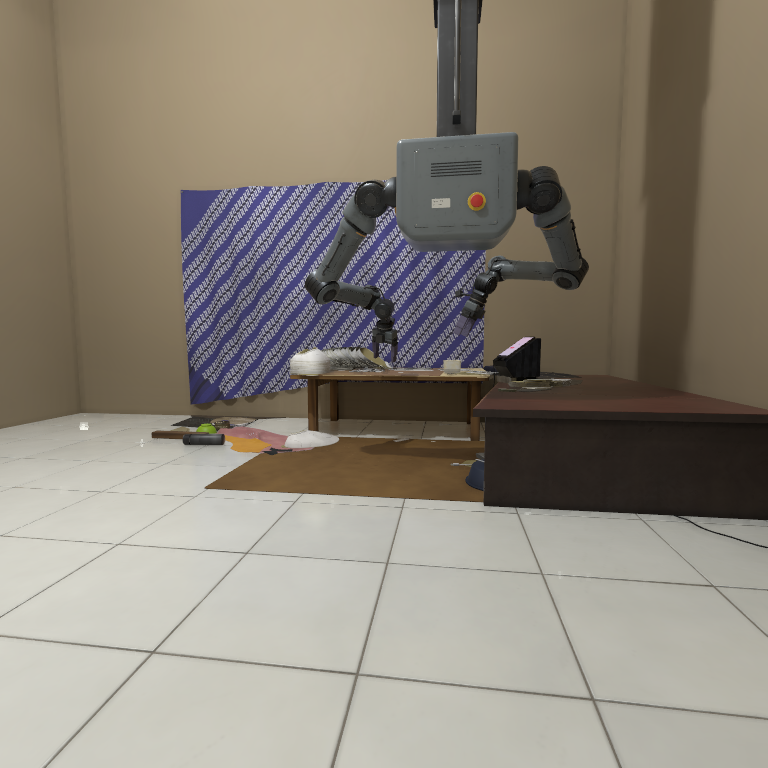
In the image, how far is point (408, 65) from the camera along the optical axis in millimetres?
2304

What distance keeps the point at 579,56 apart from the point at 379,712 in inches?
109.81

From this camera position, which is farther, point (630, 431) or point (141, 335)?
point (141, 335)

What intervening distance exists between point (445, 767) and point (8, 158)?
3.17 metres

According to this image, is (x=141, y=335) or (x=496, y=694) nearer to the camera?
(x=496, y=694)

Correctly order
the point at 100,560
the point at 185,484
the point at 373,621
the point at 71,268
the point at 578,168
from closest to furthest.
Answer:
the point at 373,621, the point at 100,560, the point at 185,484, the point at 578,168, the point at 71,268

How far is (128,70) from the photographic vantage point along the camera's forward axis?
2522mm

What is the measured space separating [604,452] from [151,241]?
2.64 meters

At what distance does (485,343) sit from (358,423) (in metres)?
0.82

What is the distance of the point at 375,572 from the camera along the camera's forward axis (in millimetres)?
859

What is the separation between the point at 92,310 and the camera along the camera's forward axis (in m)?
2.70

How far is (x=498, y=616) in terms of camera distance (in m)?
0.72

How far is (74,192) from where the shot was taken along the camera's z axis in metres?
2.64

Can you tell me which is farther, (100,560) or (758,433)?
(758,433)

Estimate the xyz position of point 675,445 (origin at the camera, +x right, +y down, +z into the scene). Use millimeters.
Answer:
(738, 156, 1114)

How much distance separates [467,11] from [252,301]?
1.76 m

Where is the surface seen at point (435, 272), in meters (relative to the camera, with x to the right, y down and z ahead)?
(0.276, -0.598, 2.362)

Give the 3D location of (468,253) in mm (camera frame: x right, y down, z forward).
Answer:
(448, -691, 2332)

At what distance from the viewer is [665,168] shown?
1.74m

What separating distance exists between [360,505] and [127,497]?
681 mm

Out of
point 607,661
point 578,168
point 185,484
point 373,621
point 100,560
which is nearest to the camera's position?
point 607,661

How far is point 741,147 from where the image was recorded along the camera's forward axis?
1.29m

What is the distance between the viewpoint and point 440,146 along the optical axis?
1180mm
